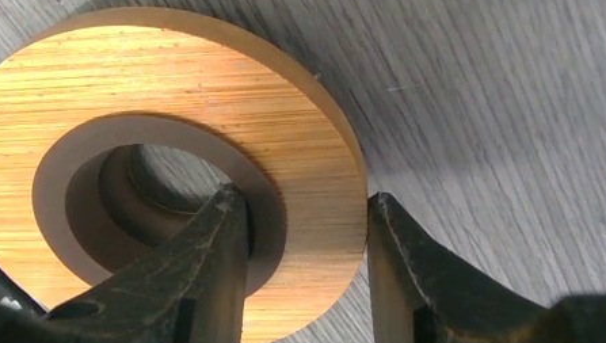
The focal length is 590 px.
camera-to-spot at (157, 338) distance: 0.066 m
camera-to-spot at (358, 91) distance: 0.148 m
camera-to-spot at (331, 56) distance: 0.143 m
